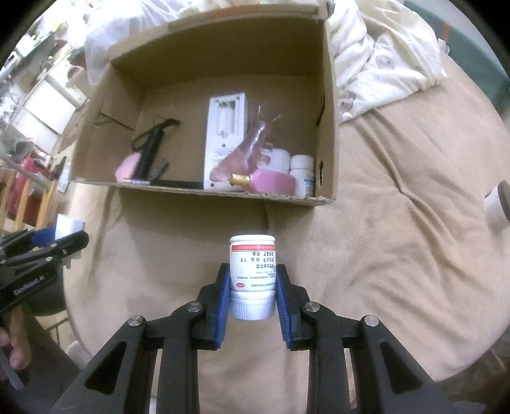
the white pill bottle located at (252, 252) width, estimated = 2.5 cm
Euclidean the white pill bottle located at (252, 252)–the pink perfume bottle located at (266, 182) = 8.3 cm
estimated depth of the pink perfume bottle located at (266, 182) = 16.9 cm
more distant: the white pill bottle located at (252, 252) or the box located at (268, 52) = the box
